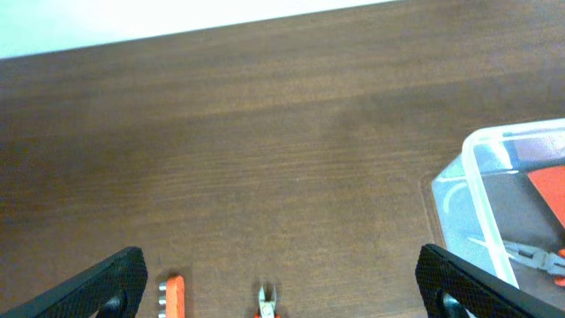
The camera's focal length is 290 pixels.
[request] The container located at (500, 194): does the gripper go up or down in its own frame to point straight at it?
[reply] Down
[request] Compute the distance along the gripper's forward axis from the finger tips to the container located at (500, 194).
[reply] 17.7 cm
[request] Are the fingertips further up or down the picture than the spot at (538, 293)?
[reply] Up
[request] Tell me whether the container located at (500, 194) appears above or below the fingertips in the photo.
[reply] Above
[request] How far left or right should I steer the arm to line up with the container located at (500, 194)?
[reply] Right 22.5 cm
